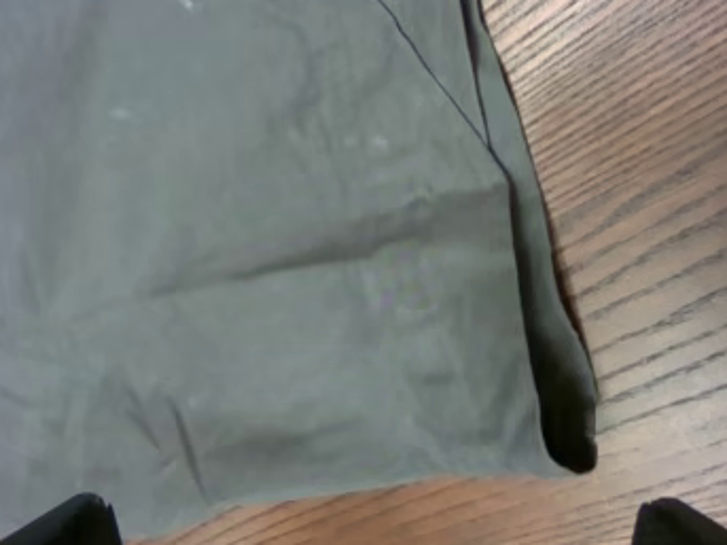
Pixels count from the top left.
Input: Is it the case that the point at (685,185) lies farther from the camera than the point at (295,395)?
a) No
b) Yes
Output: a) No
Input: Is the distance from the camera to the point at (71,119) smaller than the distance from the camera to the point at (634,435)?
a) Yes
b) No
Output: b) No
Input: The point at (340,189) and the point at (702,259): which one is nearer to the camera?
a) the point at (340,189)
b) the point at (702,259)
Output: b) the point at (702,259)
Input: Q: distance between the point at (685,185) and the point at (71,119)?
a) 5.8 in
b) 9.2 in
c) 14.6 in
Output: b) 9.2 in
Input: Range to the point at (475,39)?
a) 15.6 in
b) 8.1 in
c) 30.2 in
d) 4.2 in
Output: b) 8.1 in
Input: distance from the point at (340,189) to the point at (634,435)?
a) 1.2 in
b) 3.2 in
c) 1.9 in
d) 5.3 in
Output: d) 5.3 in
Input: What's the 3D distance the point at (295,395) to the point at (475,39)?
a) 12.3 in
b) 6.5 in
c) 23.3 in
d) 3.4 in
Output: b) 6.5 in
